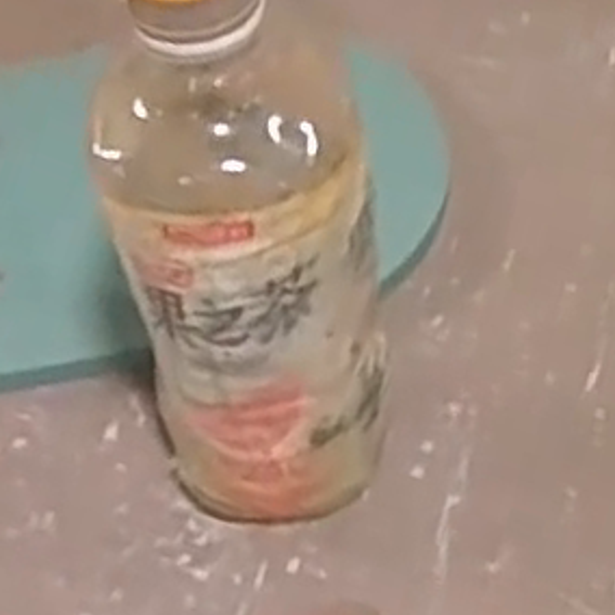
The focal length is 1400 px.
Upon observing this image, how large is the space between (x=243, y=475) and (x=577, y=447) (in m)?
0.114

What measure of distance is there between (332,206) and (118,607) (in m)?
0.168

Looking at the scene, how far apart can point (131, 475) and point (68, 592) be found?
0.138 feet

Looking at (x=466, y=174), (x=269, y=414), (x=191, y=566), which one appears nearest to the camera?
(x=269, y=414)

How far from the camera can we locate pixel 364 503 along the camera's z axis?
1.483 feet

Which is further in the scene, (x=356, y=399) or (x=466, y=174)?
(x=466, y=174)

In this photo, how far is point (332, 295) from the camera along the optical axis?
0.367 m

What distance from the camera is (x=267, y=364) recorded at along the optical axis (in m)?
0.368

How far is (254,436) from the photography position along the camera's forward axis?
40.3 centimetres

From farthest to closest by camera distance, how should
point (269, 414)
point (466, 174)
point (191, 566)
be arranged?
point (466, 174)
point (191, 566)
point (269, 414)

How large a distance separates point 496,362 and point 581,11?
0.579ft

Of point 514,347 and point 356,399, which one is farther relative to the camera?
point 514,347

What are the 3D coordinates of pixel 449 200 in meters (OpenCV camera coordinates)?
(0.052, -0.039, 0.514)

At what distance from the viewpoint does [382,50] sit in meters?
0.556

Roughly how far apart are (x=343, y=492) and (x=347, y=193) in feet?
0.393

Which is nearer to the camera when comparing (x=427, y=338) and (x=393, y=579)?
(x=393, y=579)

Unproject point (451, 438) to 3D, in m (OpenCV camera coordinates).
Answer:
(0.047, 0.043, 0.463)

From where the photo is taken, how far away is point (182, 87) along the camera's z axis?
32.8cm

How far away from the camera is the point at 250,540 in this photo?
44.9cm

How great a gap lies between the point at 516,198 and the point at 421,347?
7.3cm

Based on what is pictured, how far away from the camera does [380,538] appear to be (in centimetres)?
44.4

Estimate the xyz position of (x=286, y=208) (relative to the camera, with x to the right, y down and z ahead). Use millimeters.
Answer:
(-5, -23, 328)

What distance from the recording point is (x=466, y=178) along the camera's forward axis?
1.704 ft
